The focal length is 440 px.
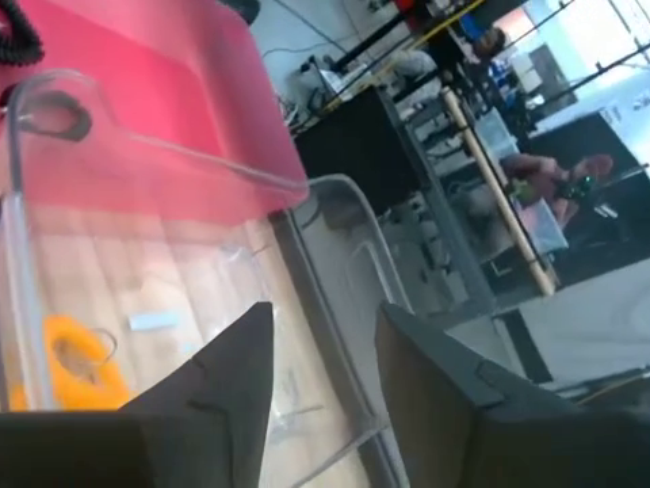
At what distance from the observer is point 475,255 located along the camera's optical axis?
284.2 centimetres

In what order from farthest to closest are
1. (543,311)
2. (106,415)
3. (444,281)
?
(543,311)
(444,281)
(106,415)

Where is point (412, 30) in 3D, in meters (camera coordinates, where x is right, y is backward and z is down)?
(0.599, -3.113, -1.484)

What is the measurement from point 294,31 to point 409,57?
0.905 m

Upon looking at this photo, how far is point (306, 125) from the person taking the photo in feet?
8.680

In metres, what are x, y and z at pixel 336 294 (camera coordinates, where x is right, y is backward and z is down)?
(0.009, -0.380, 0.044)

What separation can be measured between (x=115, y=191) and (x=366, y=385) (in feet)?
0.832

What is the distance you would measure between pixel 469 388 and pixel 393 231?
2932mm

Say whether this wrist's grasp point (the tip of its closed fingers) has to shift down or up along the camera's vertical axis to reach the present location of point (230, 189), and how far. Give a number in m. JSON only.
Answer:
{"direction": "up", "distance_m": 0.055}

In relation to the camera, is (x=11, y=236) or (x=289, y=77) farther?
(x=289, y=77)

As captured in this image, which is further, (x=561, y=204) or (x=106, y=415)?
(x=561, y=204)

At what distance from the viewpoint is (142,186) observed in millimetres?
245

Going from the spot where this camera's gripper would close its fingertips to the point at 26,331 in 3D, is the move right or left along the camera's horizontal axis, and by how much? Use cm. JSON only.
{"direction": "left", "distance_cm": 8.0}

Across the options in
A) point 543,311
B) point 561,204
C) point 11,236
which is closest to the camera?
point 11,236

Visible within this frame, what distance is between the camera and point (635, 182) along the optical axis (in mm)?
3411

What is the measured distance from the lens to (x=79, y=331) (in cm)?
20.2

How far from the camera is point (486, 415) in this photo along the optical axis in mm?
61

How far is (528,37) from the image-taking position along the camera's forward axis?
3.419 meters

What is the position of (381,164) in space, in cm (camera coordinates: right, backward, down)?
(27.9, -227.2, -40.3)

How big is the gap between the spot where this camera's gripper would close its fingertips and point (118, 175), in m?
0.170

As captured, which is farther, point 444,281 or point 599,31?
point 599,31

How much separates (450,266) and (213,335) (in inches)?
116.91

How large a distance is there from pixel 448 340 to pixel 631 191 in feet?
13.291

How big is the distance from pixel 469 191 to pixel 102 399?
3387 mm

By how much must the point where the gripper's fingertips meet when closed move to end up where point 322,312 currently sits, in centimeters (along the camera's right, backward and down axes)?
(-0.4, -28.5, 4.2)

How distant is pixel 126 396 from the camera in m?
0.212

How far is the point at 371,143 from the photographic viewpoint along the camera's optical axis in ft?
7.460
